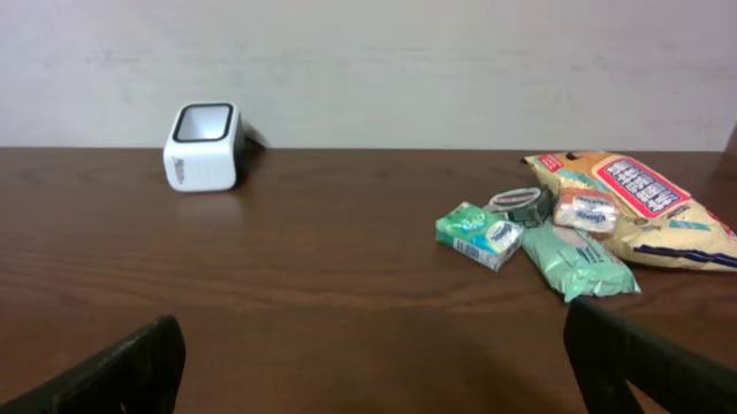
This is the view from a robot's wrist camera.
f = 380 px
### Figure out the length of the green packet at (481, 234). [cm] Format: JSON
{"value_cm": 7.5}

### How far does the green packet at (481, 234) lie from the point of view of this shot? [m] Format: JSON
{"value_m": 0.368}

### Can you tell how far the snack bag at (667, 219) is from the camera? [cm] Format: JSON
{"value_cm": 35.2}

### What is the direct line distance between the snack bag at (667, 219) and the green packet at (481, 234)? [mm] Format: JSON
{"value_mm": 174}

